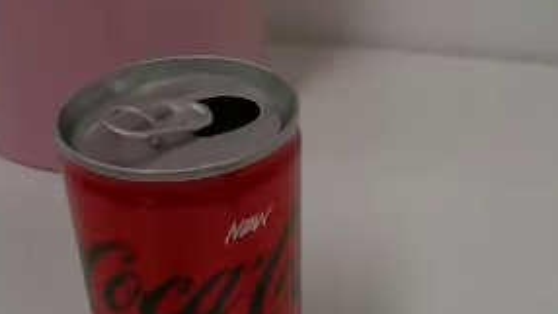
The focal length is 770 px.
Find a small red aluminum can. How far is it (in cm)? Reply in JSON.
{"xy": [188, 275], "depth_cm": 15.5}
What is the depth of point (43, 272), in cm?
28.7
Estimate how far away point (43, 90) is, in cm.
32.4
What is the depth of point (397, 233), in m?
0.286
